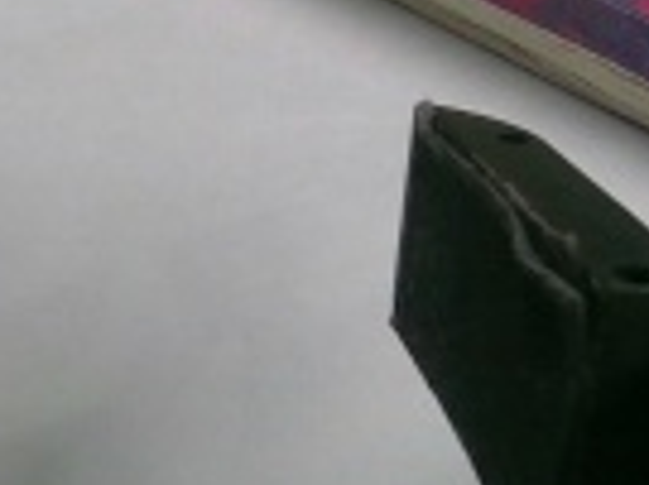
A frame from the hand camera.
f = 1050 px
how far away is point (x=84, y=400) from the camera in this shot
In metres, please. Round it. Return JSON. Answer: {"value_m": 0.13}
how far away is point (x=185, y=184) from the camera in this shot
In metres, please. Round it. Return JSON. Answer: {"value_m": 0.16}
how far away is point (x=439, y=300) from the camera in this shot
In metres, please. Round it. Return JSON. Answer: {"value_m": 0.09}
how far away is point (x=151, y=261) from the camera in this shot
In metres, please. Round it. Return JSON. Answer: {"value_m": 0.15}
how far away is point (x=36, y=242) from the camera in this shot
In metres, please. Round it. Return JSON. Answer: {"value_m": 0.14}
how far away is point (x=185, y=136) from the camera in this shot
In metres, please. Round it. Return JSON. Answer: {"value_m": 0.16}
